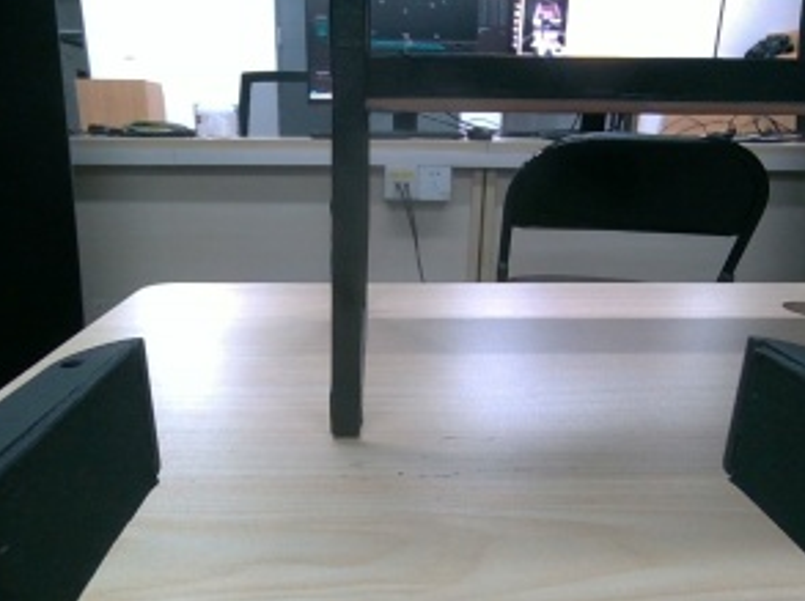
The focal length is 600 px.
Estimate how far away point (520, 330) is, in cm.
43.6
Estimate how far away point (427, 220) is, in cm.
149.3
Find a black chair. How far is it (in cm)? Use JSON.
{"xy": [622, 209], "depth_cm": 102.0}
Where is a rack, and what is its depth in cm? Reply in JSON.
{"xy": [347, 223], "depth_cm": 21.0}
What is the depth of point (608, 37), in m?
1.694
